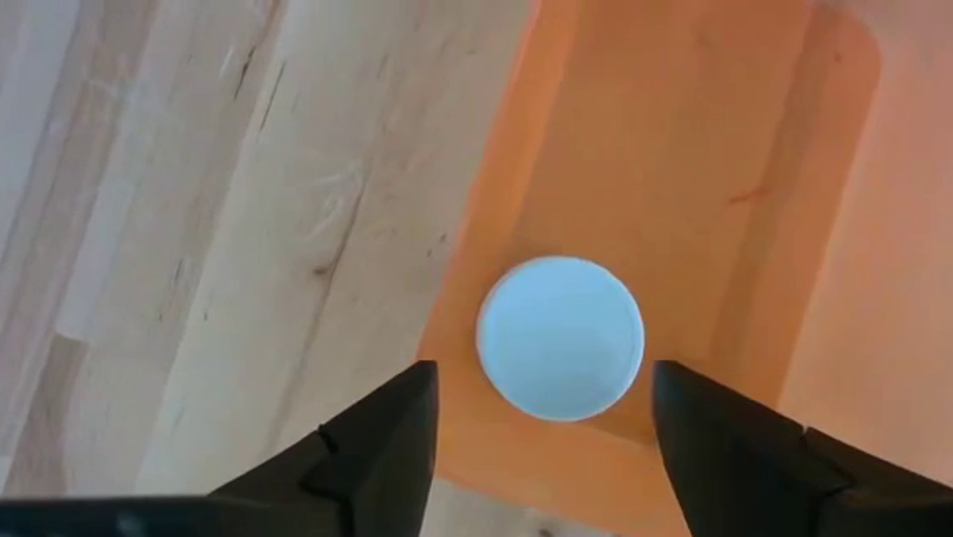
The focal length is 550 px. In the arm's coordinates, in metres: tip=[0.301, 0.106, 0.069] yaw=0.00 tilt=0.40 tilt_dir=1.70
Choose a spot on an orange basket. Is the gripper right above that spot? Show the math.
Orange basket: pixel (710, 184)
Spot straight below the gripper: (556, 385)
Offset right in the image ≈ 0.057 m
Offset up in the image ≈ 0.062 m
Image right, in the arm's axes = (cos(yaw), sin(yaw)) = (cos(0.00), sin(0.00)) = (1.000, 0.000)
Image up, in the arm's axes = (-sin(yaw), cos(yaw)) = (0.000, 1.000)
Move = offset right × image right + offset up × image up = 0.057 × (1.000, 0.000) + 0.062 × (0.000, 1.000) = (0.057, 0.062) m
Goal = tip + move = (0.301, 0.106) + (0.057, 0.062) = (0.358, 0.168) m
Distance to move = √(0.057² + 0.062²) = 0.084 m
Lined up (within 0.02 m)? 0.084 ≥ 0.02, so no
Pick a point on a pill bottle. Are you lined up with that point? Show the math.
Pill bottle: pixel (560, 337)
Spot straight below the gripper: (556, 385)
Offset right in the image ≈ 0.001 m
Offset up in the image ≈ 0.010 m
Image right, in the arm's axes = (cos(yaw), sin(yaw)) = (cos(0.00), sin(0.00)) = (1.000, 0.000)
Image up, in the arm's axes = (-sin(yaw), cos(yaw)) = (0.000, 1.000)
Move = offset right × image right + offset up × image up = 0.001 × (1.000, 0.000) + 0.010 × (0.000, 1.000) = (0.001, 0.010) m
Goal = tip + move = (0.301, 0.106) + (0.001, 0.010) = (0.302, 0.116) m
Distance to move = √(0.001² + 0.010²) = 0.010 m
Lined up (within 0.02 m)? 0.010 < 0.02, so yes
